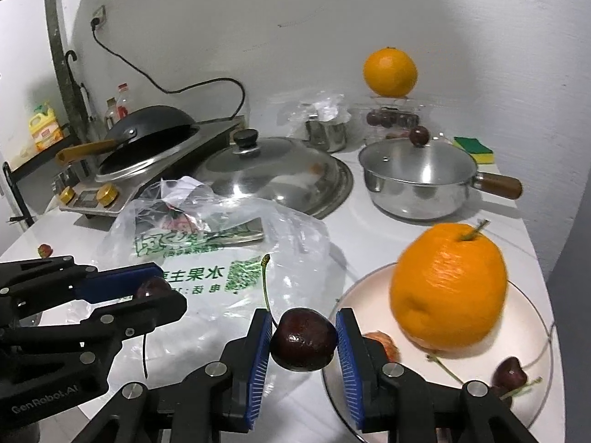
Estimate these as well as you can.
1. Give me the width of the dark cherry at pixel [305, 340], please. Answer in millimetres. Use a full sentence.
A grasp on the dark cherry at pixel [305, 340] requires a jaw opening of about 26 millimetres.
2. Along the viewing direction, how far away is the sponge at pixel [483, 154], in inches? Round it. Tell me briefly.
The sponge at pixel [483, 154] sits 18 inches from the camera.
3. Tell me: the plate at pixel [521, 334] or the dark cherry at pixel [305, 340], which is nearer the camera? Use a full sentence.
Checking the plate at pixel [521, 334] against the dark cherry at pixel [305, 340], the one with less depth is the dark cherry.
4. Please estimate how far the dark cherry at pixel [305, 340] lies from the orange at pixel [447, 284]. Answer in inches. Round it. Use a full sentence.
A straight line from the dark cherry at pixel [305, 340] to the orange at pixel [447, 284] would be 4 inches long.
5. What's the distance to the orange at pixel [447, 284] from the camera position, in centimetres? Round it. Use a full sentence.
From where the picture was taken, the orange at pixel [447, 284] is about 16 centimetres away.
